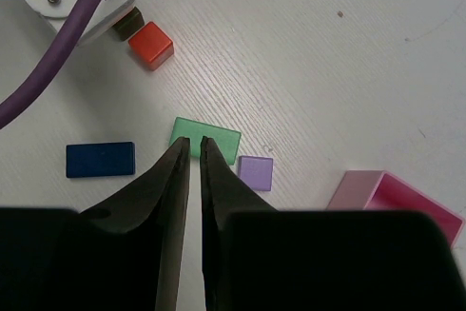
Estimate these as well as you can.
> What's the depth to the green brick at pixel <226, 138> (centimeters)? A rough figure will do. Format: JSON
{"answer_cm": 33}
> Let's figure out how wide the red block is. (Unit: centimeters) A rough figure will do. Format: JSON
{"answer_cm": 3}
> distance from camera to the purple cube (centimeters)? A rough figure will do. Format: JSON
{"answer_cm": 34}
